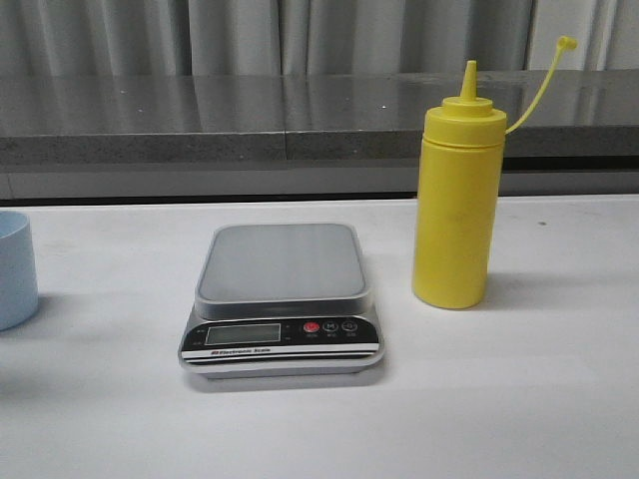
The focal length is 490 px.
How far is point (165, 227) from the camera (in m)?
0.588
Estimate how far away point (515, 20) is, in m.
1.184
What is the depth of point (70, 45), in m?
1.190
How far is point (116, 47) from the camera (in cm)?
120.4
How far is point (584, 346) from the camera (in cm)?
37.2
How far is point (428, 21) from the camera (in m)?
1.239
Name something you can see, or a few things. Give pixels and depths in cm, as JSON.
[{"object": "yellow squeeze bottle", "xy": [464, 140], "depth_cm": 36.8}, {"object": "silver electronic kitchen scale", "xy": [282, 313], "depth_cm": 37.9}, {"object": "grey curtain", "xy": [39, 38], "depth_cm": 126.0}, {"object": "grey stone counter ledge", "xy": [577, 118], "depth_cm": 123.0}]
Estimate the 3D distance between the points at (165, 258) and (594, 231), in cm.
47.5
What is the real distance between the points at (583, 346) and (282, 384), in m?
0.229
